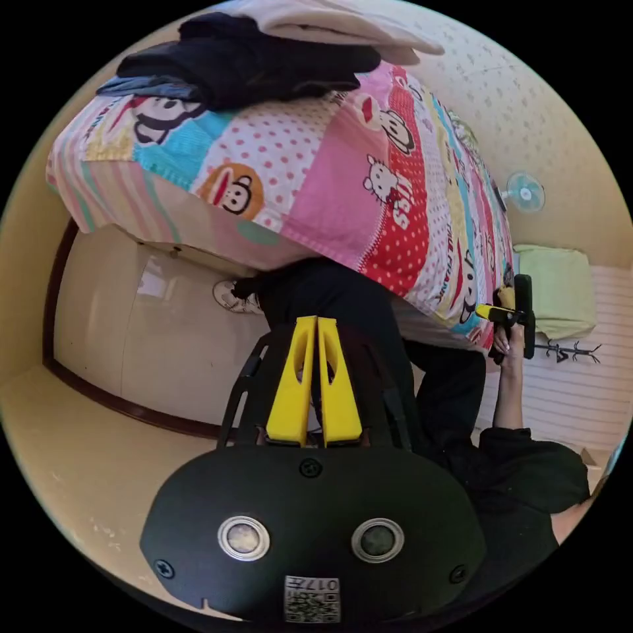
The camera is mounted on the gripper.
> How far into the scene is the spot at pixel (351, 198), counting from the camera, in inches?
It's 7.3 in away.
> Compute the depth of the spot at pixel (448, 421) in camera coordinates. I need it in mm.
Maybe 429 mm.
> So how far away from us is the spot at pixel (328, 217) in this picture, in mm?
187 mm, roughly.
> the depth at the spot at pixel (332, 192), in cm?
Maybe 17.7 cm.
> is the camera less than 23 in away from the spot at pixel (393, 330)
yep
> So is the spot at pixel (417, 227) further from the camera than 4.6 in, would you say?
yep
